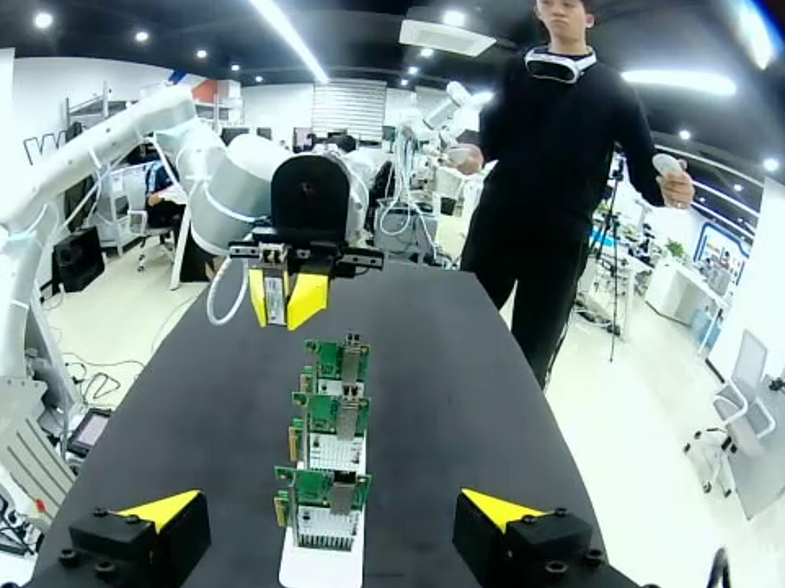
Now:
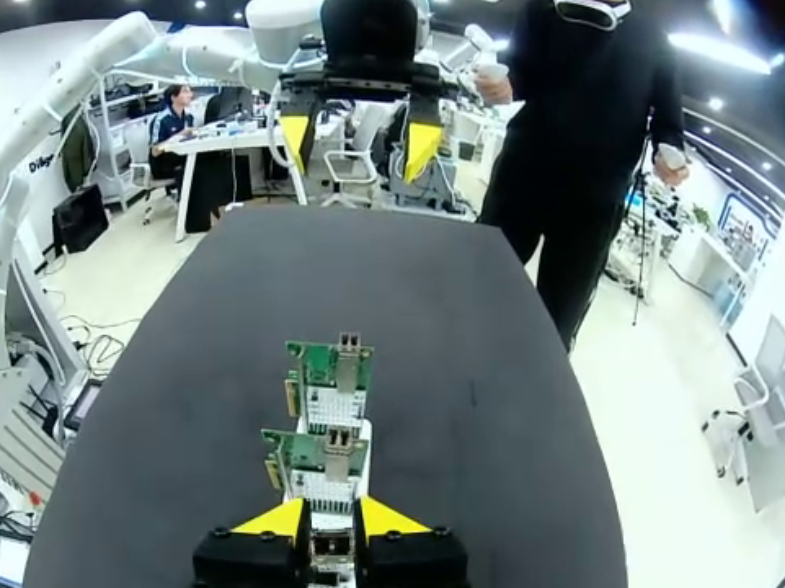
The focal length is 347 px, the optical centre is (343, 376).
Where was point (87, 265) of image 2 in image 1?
[83, 305]
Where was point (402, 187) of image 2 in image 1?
[386, 242]
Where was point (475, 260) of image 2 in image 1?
[453, 299]
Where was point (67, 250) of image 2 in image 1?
[64, 289]
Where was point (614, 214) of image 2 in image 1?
[580, 247]
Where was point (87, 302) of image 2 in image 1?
[83, 341]
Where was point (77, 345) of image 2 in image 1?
[74, 380]
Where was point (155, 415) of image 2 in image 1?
[179, 417]
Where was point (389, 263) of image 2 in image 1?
[378, 302]
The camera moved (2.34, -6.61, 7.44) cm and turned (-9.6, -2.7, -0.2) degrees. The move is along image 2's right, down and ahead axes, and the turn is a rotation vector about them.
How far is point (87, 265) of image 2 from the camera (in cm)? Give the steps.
Match in image 1: (83, 305)
Lens distortion: too large to triangulate
Estimated depth ≈ 214.4 cm
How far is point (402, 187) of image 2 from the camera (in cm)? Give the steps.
Match in image 1: (386, 242)
Lens distortion: too large to triangulate
Estimated depth ≈ 231.2 cm
